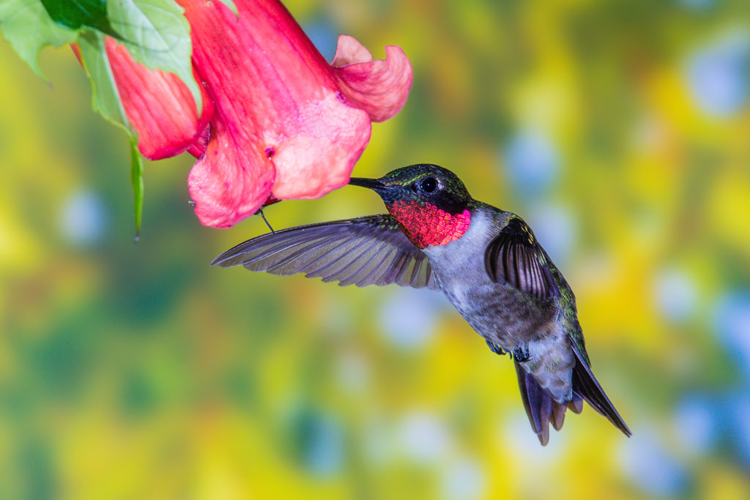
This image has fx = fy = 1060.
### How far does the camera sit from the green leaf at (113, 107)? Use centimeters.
In camera coordinates, the green leaf at (113, 107) has a depth of 18.8 centimeters.

